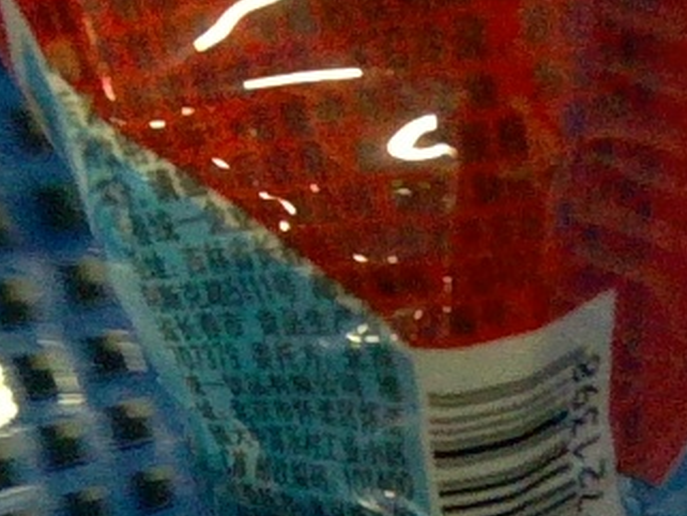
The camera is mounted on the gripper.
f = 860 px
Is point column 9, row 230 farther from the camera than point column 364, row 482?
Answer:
yes
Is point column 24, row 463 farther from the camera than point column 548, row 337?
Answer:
yes
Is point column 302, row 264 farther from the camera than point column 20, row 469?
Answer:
no
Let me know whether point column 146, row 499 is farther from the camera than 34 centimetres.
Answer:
no
